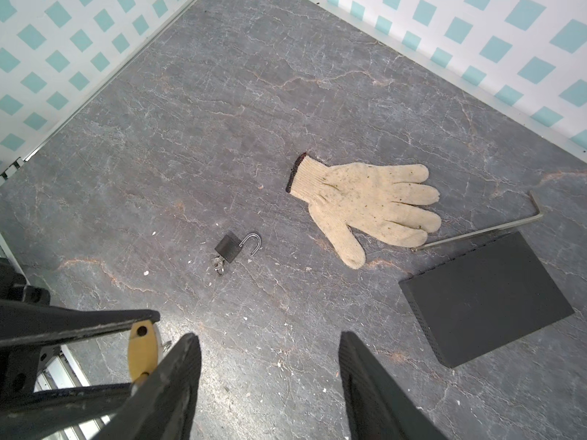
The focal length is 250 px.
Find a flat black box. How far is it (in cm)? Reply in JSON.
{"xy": [483, 297], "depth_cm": 30.1}
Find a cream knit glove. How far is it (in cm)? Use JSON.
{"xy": [369, 202], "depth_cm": 36.9}
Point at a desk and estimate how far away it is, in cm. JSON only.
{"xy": [228, 114], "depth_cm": 44.8}
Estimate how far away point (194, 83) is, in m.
0.476
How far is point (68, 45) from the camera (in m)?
0.486
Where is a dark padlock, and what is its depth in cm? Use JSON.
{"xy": [228, 248], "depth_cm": 37.2}
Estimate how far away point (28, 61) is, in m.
0.458
